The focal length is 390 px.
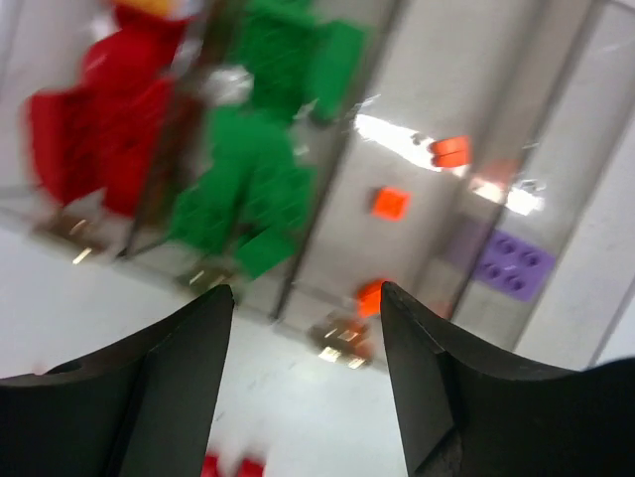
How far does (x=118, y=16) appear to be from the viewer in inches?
7.25

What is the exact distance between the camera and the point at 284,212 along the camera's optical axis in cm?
19.4

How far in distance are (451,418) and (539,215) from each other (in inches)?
8.25

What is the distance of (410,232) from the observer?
0.795 feet

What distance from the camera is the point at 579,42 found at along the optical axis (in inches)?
8.72

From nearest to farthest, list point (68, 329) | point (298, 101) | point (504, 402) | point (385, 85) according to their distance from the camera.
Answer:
1. point (504, 402)
2. point (298, 101)
3. point (385, 85)
4. point (68, 329)

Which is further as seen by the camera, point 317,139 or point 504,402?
point 317,139

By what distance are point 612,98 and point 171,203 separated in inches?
10.37

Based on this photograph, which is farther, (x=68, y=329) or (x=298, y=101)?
(x=68, y=329)

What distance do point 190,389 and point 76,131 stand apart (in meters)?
0.164

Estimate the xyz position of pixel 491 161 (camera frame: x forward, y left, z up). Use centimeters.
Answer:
(23.4, -10.3, 4.8)

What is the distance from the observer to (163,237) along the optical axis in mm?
222

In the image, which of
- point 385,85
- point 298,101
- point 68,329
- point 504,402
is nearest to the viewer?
point 504,402

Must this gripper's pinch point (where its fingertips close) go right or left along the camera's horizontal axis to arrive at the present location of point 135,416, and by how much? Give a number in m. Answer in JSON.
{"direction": "left", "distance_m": 0.029}

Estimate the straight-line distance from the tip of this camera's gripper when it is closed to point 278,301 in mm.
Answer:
107

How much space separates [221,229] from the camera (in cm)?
21.9

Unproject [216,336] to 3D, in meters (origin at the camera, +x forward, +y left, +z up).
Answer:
(0.125, 0.033, -0.030)

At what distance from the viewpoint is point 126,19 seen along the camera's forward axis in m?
0.185

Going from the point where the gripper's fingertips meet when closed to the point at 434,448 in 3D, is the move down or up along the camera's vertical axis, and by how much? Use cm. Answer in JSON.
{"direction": "down", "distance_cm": 2.4}

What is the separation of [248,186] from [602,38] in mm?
217

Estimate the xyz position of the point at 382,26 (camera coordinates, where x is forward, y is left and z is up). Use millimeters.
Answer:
(218, -35, 121)

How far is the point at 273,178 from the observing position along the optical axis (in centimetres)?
19.2

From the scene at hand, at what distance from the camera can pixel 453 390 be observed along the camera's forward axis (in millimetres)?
68

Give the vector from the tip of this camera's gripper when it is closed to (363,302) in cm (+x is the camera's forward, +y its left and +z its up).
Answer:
(8.5, -3.1, -1.7)

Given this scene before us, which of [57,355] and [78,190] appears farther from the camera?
[57,355]

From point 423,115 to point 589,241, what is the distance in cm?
13.2
